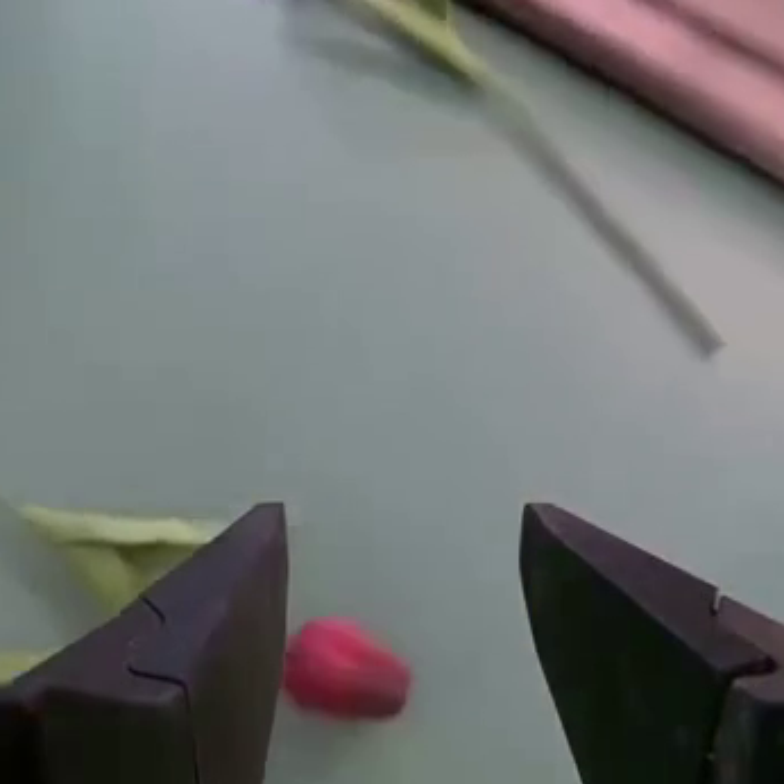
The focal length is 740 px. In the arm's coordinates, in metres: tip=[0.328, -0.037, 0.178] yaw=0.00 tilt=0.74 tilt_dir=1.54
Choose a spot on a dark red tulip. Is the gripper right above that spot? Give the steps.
Dark red tulip: at (343, 667)
Spot straight below the gripper: (367, 635)
Offset right in the picture ≈ -0.009 m
Offset up in the picture ≈ -0.011 m
Picture right, in the arm's axes = (cos(yaw), sin(yaw)) = (cos(0.00), sin(0.00)) = (1.000, 0.000)
Picture up, in the arm's axes = (-sin(yaw), cos(yaw)) = (0.000, 1.000)
Move = offset right × picture right + offset up × picture up = -0.009 × (1.000, 0.000) + (-0.011) × (0.000, 1.000) = (-0.009, -0.011) m
Target = tip + move = (0.328, -0.037) + (-0.009, -0.011) = (0.319, -0.048) m
Length of the move = √((-0.009)² + (-0.011)²) = 0.014 m
Lined up (within 0.02 m)? 0.014 < 0.02, so yes
